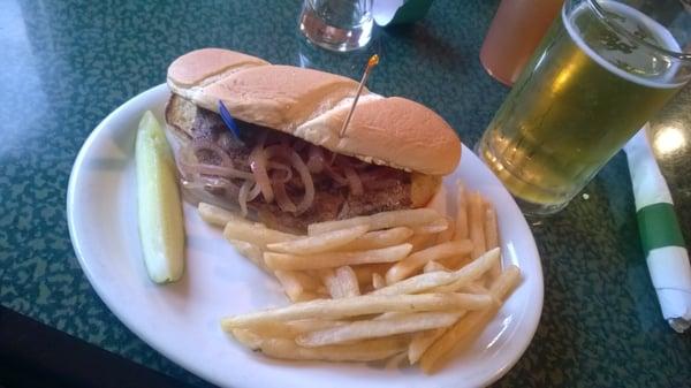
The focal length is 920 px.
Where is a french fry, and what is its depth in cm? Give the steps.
Position in the image: (359, 307)
Edge pixels: (221, 321), (491, 298)
Size in the image = √((491 − 221)² + (321 − 298)²) = 271 px
True size ≈ 14.7 cm
Depth = focal length × true size / size in the image = 920 × 14.7 / 271 = 49.9 cm
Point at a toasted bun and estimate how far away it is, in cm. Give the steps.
Position in the image: (318, 108)
Edge pixels: (171, 65), (458, 152)
Size in the image = √((458 − 171)² + (152 − 65)²) = 300 px
True size ≈ 19.2 cm
Depth = focal length × true size / size in the image = 920 × 19.2 / 300 = 58.9 cm
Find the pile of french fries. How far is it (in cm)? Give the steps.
Position in the image: (374, 283)
Edge pixels: (222, 320), (519, 274)
Size in the image = √((519 − 222)² + (320 − 274)²) = 301 px
True size ≈ 17.4 cm
Depth = focal length × true size / size in the image = 920 × 17.4 / 301 = 53.2 cm
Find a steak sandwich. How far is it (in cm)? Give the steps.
Position in the image: (300, 141)
Edge pixels: (166, 115), (452, 170)
Size in the image = √((452 − 166)² + (170 − 115)²) = 291 px
True size ≈ 18.7 cm
Depth = focal length × true size / size in the image = 920 × 18.7 / 291 = 59.1 cm
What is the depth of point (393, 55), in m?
0.750
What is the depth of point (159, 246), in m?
0.533
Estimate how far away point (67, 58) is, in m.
0.657
